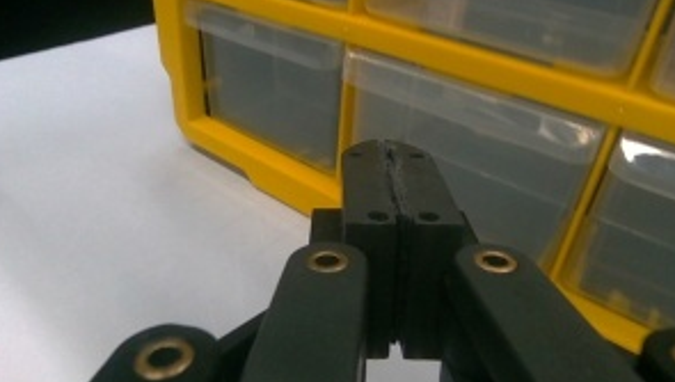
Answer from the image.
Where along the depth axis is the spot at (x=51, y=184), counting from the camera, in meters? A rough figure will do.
About 0.31 m.
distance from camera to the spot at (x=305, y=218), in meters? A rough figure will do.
About 0.30 m.
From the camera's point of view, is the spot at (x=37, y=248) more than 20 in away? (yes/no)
No.
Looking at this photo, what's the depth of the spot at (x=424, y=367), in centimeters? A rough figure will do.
About 22 cm.
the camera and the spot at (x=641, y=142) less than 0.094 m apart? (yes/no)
No.
